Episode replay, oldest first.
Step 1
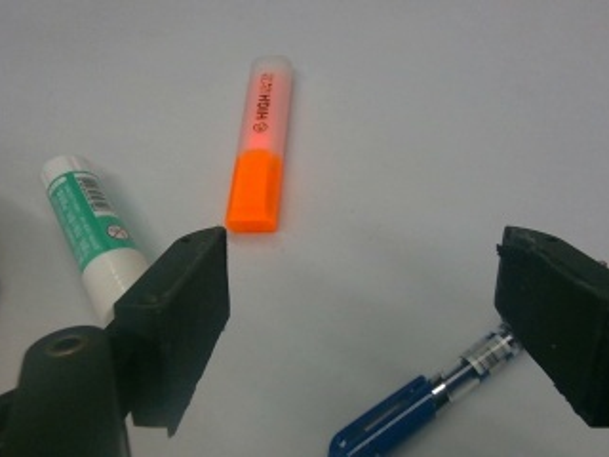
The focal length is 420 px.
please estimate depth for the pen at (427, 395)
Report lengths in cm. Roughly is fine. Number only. 14
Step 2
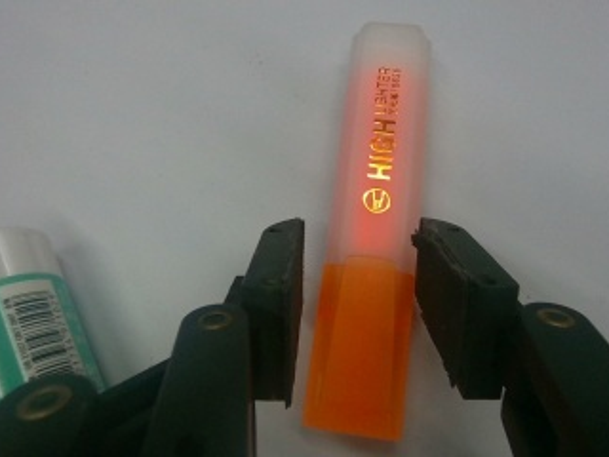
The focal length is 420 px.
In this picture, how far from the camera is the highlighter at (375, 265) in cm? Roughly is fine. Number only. 10
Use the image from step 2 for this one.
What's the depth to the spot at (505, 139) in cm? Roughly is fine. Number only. 12
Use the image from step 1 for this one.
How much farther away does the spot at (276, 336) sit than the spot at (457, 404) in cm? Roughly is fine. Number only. 2
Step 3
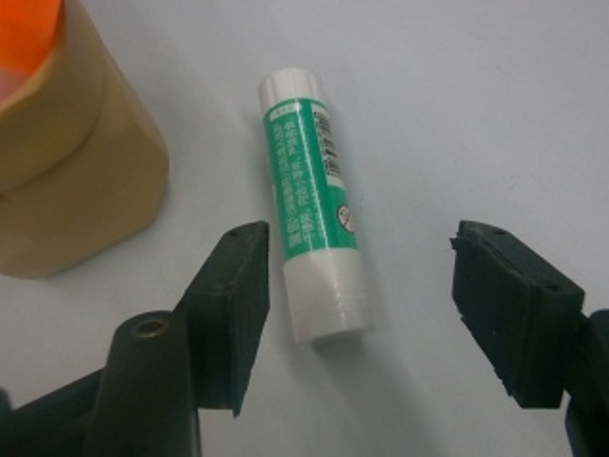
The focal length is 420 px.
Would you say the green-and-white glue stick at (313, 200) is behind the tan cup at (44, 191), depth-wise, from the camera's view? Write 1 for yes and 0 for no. 1
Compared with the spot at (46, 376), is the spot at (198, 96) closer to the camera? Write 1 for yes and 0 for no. 0
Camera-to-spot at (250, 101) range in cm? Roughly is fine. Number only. 17
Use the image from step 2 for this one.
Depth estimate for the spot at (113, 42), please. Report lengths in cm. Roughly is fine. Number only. 15
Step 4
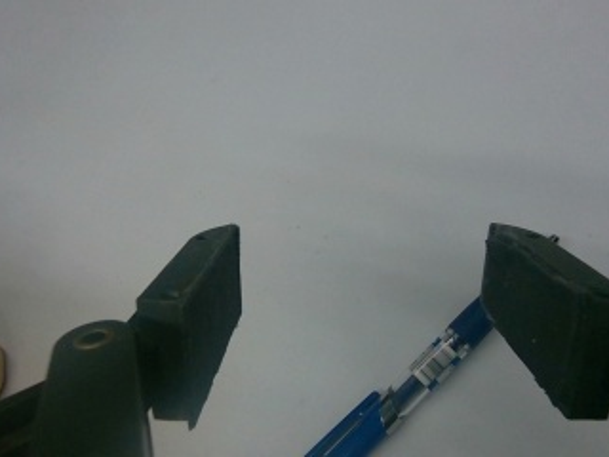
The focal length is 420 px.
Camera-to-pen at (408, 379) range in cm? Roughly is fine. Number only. 15
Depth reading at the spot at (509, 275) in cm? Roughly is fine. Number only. 9
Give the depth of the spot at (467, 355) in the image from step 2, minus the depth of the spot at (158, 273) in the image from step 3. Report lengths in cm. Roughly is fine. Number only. -8
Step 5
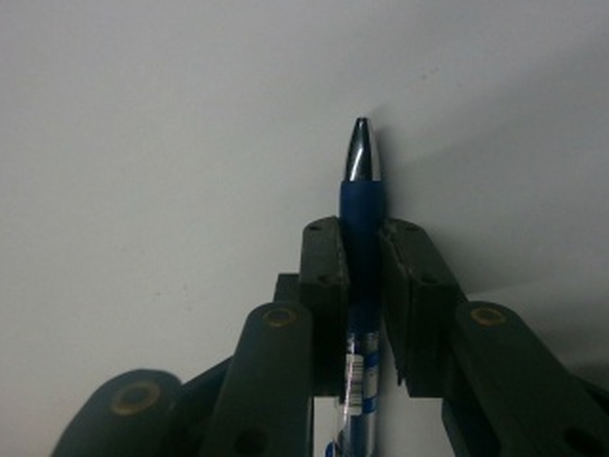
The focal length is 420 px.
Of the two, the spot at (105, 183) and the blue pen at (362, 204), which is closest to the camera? blue pen at (362, 204)
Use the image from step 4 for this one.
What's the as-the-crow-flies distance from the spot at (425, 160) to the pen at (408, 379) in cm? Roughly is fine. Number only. 10
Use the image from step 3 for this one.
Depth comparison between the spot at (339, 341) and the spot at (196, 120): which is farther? spot at (196, 120)
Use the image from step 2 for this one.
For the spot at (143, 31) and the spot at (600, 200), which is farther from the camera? spot at (143, 31)
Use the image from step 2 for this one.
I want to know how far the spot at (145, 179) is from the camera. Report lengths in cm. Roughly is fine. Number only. 13
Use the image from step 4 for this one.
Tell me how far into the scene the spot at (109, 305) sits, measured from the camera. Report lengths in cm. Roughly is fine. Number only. 22
